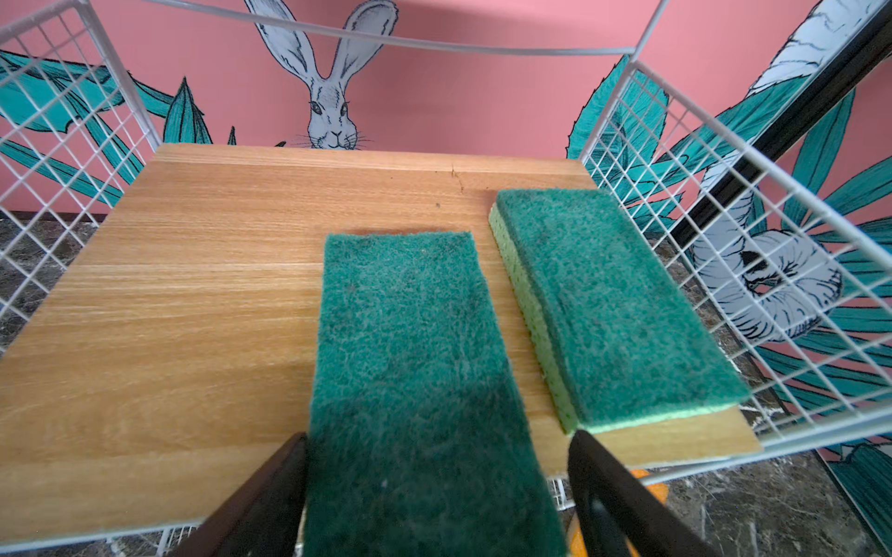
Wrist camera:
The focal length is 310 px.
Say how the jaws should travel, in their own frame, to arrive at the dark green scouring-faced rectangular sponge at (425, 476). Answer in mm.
left 2 millimetres, down 1 millimetre and back 7 millimetres
